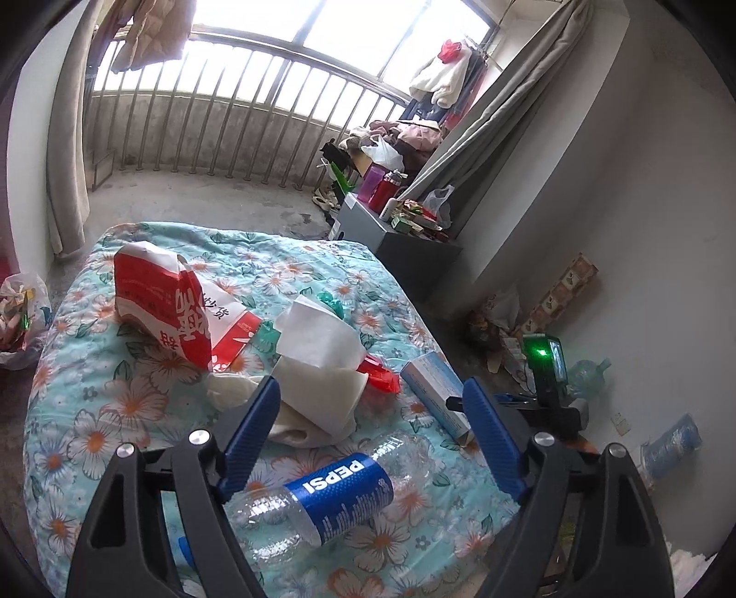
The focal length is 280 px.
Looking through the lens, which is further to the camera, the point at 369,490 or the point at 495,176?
the point at 495,176

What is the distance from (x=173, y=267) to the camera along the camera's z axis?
0.21 m

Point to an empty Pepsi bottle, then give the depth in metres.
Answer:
[330,497], 0.176 metres

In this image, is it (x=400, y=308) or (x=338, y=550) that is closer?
(x=338, y=550)

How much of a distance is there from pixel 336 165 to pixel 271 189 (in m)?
0.63

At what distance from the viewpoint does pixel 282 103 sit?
155.9 cm

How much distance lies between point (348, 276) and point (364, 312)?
85 mm

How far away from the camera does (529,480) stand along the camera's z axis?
6.0cm

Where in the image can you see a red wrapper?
(379, 373)

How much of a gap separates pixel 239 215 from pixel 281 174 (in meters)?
0.75

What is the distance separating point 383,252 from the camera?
44.92 inches

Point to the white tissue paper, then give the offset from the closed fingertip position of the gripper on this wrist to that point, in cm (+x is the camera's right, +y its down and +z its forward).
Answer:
(317, 341), offset (-4.6, -0.6, 12.0)

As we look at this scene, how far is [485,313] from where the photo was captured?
1.63 metres

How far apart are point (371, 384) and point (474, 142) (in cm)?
139.1

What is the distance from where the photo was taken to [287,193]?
198.0 cm

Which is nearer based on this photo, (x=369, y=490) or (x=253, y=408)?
(x=253, y=408)

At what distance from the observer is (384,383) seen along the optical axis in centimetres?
33.5

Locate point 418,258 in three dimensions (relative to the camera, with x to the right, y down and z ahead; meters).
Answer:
(0.235, -0.240, 1.291)

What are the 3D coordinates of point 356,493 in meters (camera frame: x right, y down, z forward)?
(-0.009, 0.143, 0.187)

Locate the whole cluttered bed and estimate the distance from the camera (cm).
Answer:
(137, 400), 19.2 cm

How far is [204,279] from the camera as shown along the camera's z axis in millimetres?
342
